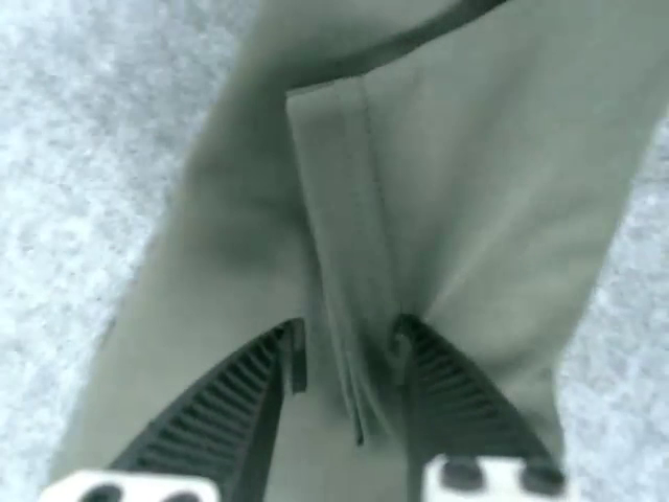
The z-distance from the camera to the point at (494,66) is 5.2 inches.
Looking through the camera, the point at (61,187) is about 6.0 inches away.
Straight-line distance, the point at (61,187) to the point at (494,66): 5.4 inches.
The depth of the point at (433,258) is 5.7 inches.
Comparing the point at (471,97) and the point at (302,468), the more distant object is the point at (302,468).
The point at (388,378) appears at a camera distance of 6.0 inches.
The 3D distance between the point at (388,378) and the point at (302,468) comes to 1.7 inches.
The z-distance from the camera to the point at (512,129) is 5.3 inches.
